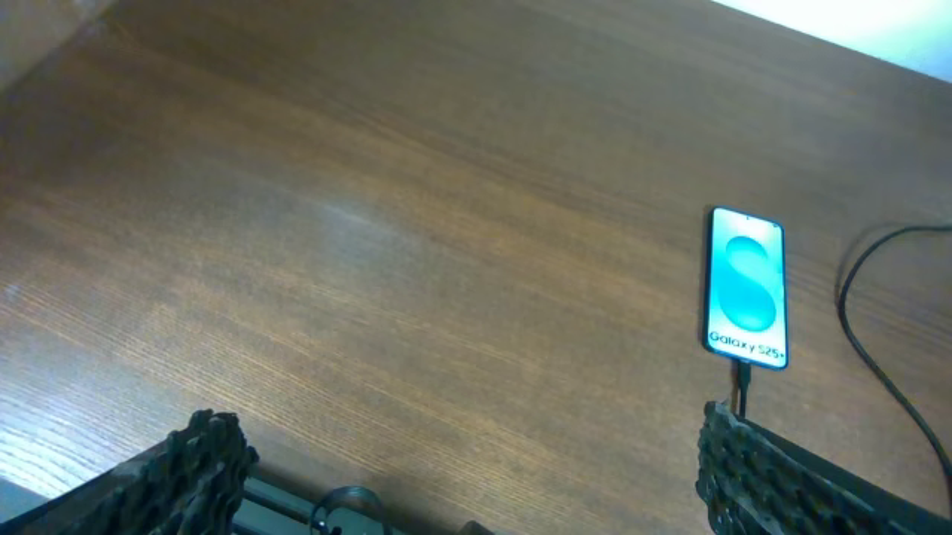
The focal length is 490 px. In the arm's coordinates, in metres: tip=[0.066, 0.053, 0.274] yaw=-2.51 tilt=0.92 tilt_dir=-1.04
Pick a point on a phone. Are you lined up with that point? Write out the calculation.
Phone: pixel (745, 309)
Going straight down, the gripper lands at: (422, 487)
Offset right in the image: about 0.288 m
Offset up in the image: about 0.151 m
Image right, in the arm's axes = (cos(yaw), sin(yaw)) = (cos(-2.51), sin(-2.51)) = (-0.807, -0.590)
Image up, in the arm's axes = (-sin(yaw), cos(yaw)) = (0.590, -0.807)
Move = offset right * image right + offset up * image up = 0.288 * (-0.807, -0.590) + 0.151 * (0.590, -0.807) = (-0.143, -0.292) m
Target = tip + move = (0.066, 0.053) + (-0.143, -0.292) = (-0.077, -0.239) m
Distance to move = sqrt((-0.143)^2 + (-0.292)^2) = 0.325 m
Lined up (within 0.02 m)? 0.325 >= 0.02, so no
